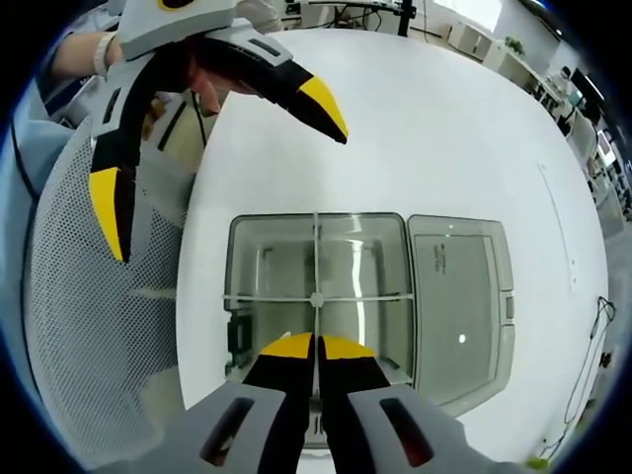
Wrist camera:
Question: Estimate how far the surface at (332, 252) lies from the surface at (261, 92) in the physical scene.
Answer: approximately 5.2 inches

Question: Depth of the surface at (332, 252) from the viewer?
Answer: approximately 6.7 inches

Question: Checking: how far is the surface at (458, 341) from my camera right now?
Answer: approximately 4.7 inches

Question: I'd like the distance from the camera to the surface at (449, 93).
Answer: approximately 9.7 inches

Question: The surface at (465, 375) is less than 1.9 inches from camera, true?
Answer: nope

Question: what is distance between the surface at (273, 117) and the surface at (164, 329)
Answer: approximately 11.3 inches

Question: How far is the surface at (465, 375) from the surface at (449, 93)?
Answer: approximately 16.4 inches

